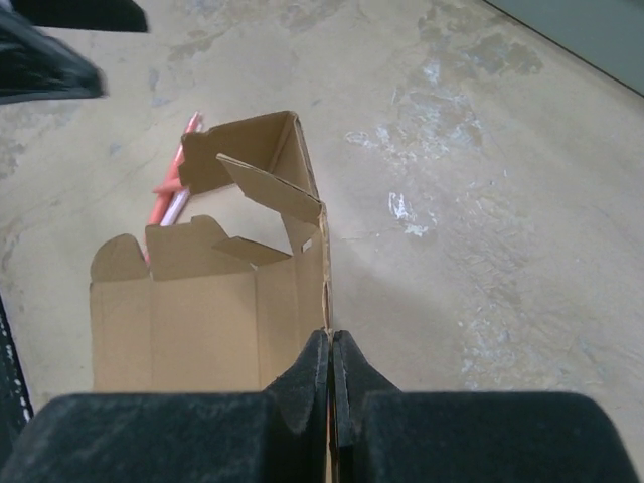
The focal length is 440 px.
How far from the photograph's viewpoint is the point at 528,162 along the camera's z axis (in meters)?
0.324

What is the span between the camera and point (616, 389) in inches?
9.93

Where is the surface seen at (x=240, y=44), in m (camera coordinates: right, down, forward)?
(-0.088, -0.215, 0.482)

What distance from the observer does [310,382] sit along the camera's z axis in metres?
0.090

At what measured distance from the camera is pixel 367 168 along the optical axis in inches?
14.52

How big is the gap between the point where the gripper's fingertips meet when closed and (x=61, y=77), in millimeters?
165

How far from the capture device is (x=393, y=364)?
0.301m

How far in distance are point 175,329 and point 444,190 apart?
226 millimetres

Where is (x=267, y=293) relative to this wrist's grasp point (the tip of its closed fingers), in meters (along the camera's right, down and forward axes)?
(-0.041, 0.008, 0.154)

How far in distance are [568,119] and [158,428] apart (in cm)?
37.2

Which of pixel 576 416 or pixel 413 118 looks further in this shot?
pixel 413 118

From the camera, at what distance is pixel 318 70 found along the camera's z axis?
1.408ft

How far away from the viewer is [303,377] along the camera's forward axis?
0.306 ft

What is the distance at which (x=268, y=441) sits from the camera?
3.7 cm

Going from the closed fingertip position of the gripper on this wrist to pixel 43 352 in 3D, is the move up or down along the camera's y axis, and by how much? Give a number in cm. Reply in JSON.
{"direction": "down", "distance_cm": 7.5}

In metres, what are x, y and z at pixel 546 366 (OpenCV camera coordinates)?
(0.143, 0.079, 0.269)

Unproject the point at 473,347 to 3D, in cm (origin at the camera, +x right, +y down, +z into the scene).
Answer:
(10.2, 7.1, 28.8)

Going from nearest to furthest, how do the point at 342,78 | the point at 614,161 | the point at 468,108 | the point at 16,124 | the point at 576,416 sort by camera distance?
the point at 576,416 < the point at 614,161 < the point at 468,108 < the point at 342,78 < the point at 16,124

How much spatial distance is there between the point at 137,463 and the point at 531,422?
0.029 m

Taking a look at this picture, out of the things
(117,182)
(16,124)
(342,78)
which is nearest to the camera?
(342,78)

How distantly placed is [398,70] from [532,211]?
0.591ft

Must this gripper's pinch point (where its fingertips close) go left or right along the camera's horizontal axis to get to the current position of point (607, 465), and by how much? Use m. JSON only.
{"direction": "right", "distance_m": 0.016}

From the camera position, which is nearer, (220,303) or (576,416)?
(576,416)

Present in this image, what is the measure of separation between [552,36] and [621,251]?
0.184 metres

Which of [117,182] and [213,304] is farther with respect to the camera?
[117,182]

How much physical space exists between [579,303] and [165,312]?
284mm

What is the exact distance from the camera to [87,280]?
42.5 cm
